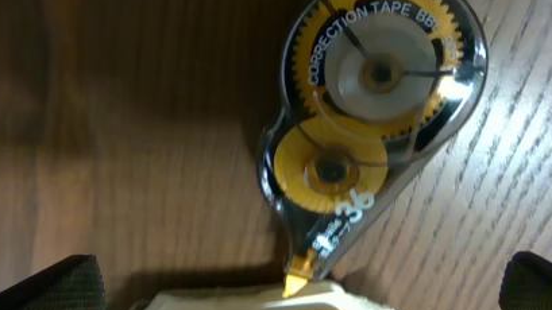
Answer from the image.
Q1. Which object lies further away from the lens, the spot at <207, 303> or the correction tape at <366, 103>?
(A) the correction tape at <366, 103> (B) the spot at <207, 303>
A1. (B)

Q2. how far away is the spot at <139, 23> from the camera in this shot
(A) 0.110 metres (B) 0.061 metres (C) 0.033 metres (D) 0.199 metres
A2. (A)

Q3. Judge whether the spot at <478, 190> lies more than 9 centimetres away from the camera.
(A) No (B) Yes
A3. (B)

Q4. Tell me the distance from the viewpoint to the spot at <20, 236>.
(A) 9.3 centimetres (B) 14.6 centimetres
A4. (B)

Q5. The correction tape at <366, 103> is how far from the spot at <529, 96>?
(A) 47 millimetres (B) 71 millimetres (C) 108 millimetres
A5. (A)

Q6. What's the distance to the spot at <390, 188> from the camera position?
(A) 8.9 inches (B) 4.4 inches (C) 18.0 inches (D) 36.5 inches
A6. (B)

